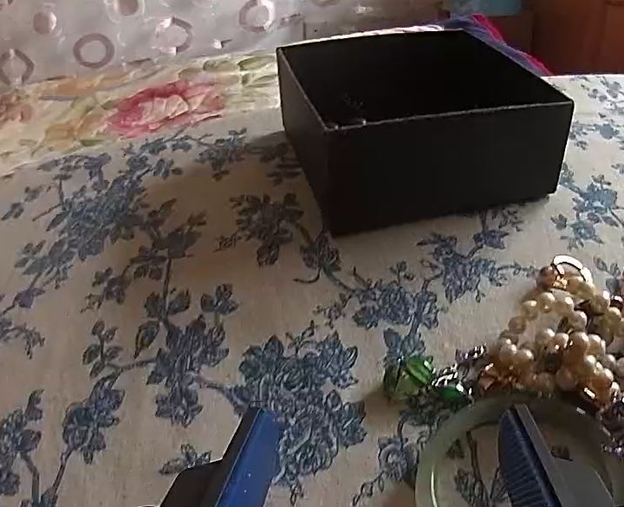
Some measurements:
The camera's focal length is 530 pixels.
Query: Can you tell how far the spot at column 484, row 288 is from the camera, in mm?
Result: 220 mm
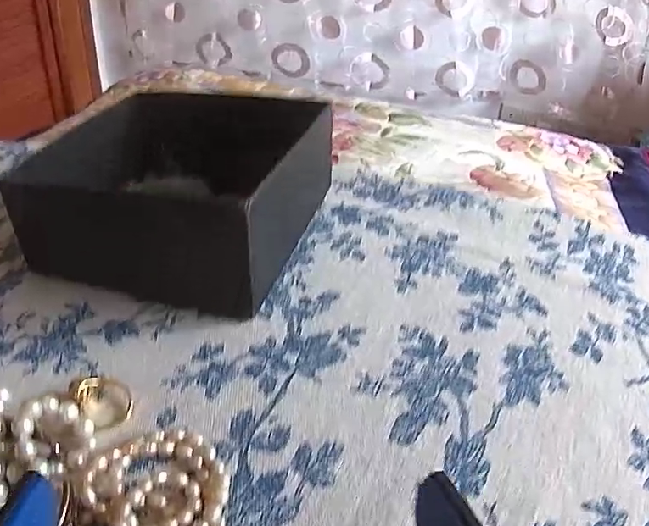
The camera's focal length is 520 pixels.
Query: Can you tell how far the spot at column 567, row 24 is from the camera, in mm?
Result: 1687 mm
